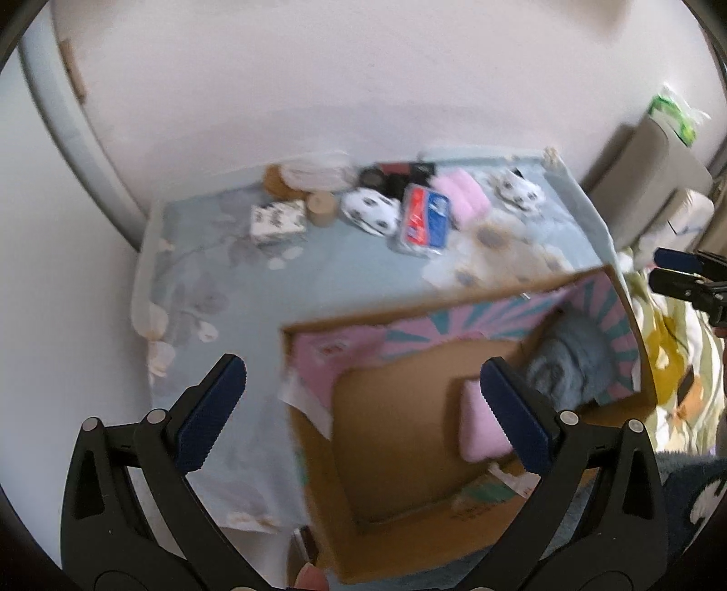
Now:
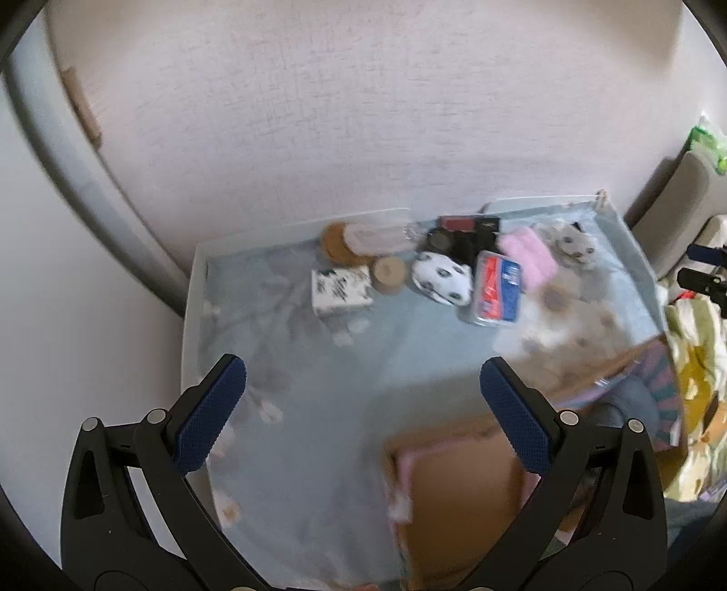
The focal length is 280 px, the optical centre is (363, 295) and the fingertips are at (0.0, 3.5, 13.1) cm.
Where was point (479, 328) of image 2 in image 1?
[408, 256]
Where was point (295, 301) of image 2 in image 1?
[237, 234]
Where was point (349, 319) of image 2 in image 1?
[284, 247]
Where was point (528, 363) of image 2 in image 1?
[462, 293]
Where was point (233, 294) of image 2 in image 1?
[186, 232]
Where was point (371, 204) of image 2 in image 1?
[310, 148]
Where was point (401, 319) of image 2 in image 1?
[331, 247]
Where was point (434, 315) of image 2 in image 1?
[363, 243]
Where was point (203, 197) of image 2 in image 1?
[165, 144]
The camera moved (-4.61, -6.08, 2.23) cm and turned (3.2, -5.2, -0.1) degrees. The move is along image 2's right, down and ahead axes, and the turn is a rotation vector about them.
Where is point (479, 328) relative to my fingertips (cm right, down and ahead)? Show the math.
Same point in image 1: (408, 256)
Lens distortion: small
Without the rotation = (408, 256) rotated by (-3.2, 5.2, 0.1) degrees = (434, 271)
Parallax in y = 271 - 328 = -57 px
Pixels from centre = 271 - 295 = -24 px
Depth = (focal length * move down - pixels from centre * move ahead) / parallax = (280 * (-6.08) - (-24) * 2.23) / (-57) = (-1702.4 - (-53.52)) / (-57) = -1648.88 / (-57) = 28.9 cm
Right of the camera: about 12.7 cm
Down from the camera: about 3.6 cm
From the fingertips = (right, down, depth) - fingertips = (12.7, 3.6, 28.9) - (0.0, 3.5, 13.1) = (12.7, 0.1, 15.8) cm
Between the fingers? no
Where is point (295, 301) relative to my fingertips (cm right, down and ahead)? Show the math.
Same point in image 1: (237, 234)
Lens distortion: too large to triangulate
Estimated depth: about 29.1 cm
Right of the camera: about -7.3 cm
Down from the camera: about 0.7 cm
From the fingertips = (right, down, depth) - fingertips = (-7.3, 0.7, 29.1) - (0.0, 3.5, 13.1) = (-7.3, -2.8, 16.0) cm
Between the fingers? no
